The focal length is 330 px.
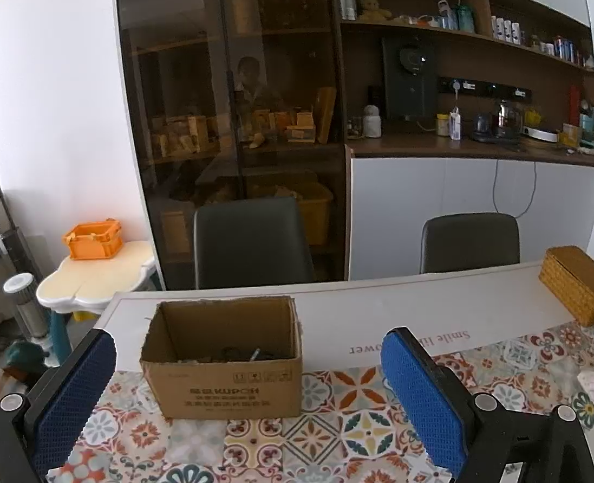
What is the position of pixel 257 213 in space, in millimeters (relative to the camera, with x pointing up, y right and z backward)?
(95, -132, -1118)

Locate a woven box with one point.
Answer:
[579,285]

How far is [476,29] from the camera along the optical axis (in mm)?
1205

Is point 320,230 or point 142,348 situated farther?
point 320,230

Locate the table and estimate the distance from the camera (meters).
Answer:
(357, 304), 0.772 meters

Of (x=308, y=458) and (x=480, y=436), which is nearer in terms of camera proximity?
(x=480, y=436)

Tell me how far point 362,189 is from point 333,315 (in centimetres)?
61.6

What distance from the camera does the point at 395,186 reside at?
121.7 centimetres

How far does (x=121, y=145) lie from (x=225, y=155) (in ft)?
2.168

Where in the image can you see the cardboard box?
(224, 355)

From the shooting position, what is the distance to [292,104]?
1258 mm

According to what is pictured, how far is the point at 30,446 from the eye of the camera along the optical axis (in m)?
0.051

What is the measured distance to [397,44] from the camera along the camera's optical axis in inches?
51.30

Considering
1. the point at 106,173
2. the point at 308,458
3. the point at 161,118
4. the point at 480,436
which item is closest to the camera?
the point at 480,436

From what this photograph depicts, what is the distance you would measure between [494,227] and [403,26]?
0.875 metres

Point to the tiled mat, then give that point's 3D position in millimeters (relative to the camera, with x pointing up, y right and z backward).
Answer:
[243, 456], at (-326, -69, -428)

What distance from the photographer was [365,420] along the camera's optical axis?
48.4 cm

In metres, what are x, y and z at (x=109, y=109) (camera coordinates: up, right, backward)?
(0.683, -0.938, -1.417)

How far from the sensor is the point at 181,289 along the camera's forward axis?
152.8 cm

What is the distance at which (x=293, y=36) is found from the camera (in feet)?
3.648

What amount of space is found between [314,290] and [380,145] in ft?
2.253
